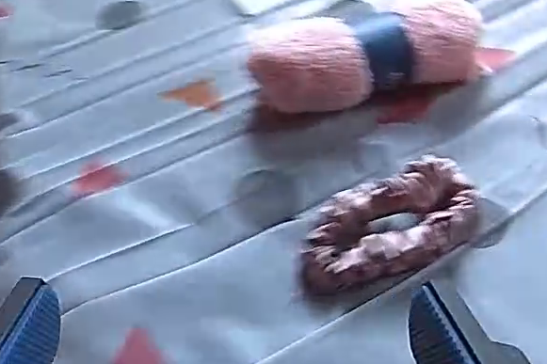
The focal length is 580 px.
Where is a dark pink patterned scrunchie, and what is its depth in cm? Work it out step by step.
Location: (347, 253)
Opposite edges: (366, 184), (405, 274)
Apparent span = sqrt((405 - 366)^2 + (274 - 184)^2) = 98 px
Actual span ≈ 4.1 cm
Depth = focal length * actual span / apparent span = 580 * 4.1 / 98 = 24.3 cm
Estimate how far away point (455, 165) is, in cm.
24.7
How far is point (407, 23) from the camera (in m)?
0.28
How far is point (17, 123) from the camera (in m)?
0.32
